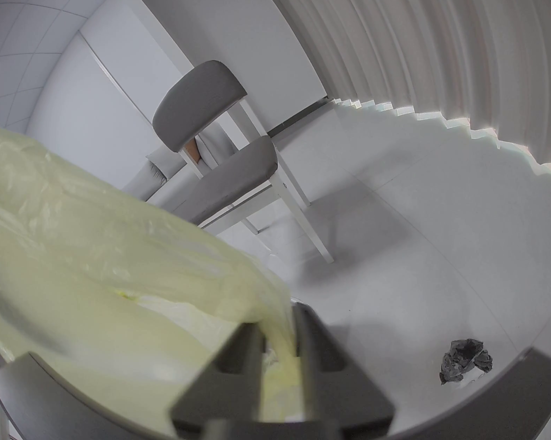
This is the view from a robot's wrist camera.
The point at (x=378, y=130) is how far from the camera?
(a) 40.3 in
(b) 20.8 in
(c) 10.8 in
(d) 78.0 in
a
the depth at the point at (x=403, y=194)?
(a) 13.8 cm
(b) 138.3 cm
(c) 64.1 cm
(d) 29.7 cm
c
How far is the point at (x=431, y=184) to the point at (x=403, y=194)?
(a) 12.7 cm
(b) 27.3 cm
a
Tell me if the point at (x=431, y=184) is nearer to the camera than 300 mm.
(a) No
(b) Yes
a
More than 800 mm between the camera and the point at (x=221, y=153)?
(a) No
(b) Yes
b
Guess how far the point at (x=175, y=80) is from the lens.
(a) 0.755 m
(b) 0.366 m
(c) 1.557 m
c
